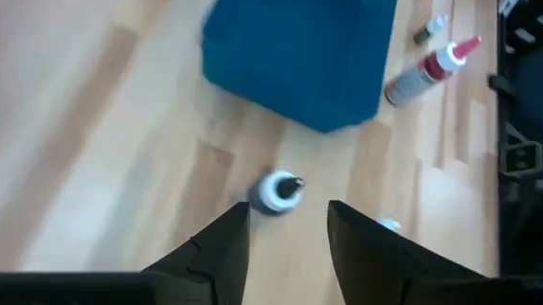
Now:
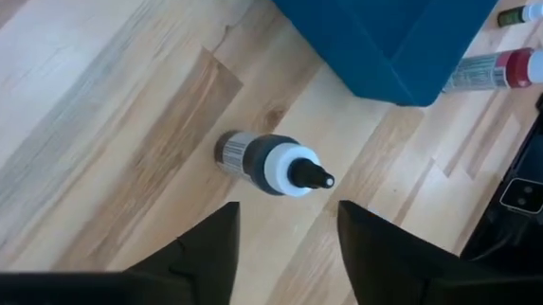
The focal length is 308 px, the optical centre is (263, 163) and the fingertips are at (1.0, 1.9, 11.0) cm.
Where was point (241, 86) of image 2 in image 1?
[234, 156]
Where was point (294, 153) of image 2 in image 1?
[278, 178]
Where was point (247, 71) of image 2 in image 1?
[235, 145]
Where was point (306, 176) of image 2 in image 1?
[290, 189]
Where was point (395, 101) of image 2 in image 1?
[351, 123]
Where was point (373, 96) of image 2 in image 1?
[335, 126]
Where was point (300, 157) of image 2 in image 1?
[284, 179]
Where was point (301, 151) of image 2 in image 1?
[283, 175]
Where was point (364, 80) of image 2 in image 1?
[321, 118]
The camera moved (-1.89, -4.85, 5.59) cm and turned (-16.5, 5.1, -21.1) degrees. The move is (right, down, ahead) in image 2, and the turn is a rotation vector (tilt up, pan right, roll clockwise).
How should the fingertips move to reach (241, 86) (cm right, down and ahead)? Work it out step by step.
Same point in image 1: (234, 156)
Lens distortion: small
Corrected for the turn = (234, 156) rotated by (16.5, -5.1, 21.1) degrees = (226, 49)
Disparity in y = 49 − 86 = -37 px
Pixels from centre = 49 − 163 = -114 px
Depth = (focal length × move down − pixels from centre × move ahead) ÷ disparity = (308 × (-4.85) − (-114) × 5.59) ÷ (-37) = (-1493.8 − (-637.26)) ÷ (-37) = -856.54 ÷ (-37) = 23.1 cm
Right of the camera = (x − centre x) × depth ÷ focal length = (241 − 263) × 23.1 ÷ 308 = -1.7 cm
Down from the camera = (y − centre y) × depth ÷ focal length = (86 − 163) × 23.1 ÷ 308 = -5.8 cm
Offset = (right, down, depth) − fingertips = (-1.7, -5.8, 23.1) − (1.0, 1.9, 11.0) = (-2.7, -7.7, 12.1) cm
Between the fingers? no
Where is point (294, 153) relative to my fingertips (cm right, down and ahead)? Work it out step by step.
Same point in image 1: (278, 178)
Lens distortion: small
Corrected for the turn = (278, 178) rotated by (16.5, -5.1, 21.1) degrees = (261, 89)
Disparity in y = 89 − 153 = -64 px
Pixels from centre = 89 − 163 = -74 px
Depth = (focal length × move down − pixels from centre × move ahead) ÷ disparity = (308 × (-4.85) − (-74) × 5.59) ÷ (-64) = (-1493.8 − (-413.66)) ÷ (-64) = -1080.14 ÷ (-64) = 16.9 cm
Right of the camera = (x − centre x) × depth ÷ focal length = (294 − 263) × 16.9 ÷ 308 = 1.7 cm
Down from the camera = (y − centre y) × depth ÷ focal length = (153 − 163) × 16.9 ÷ 308 = -0.5 cm
Offset = (right, down, depth) − fingertips = (1.7, -0.5, 16.9) − (1.0, 1.9, 11.0) = (0.7, -2.4, 5.9) cm
Between the fingers? no
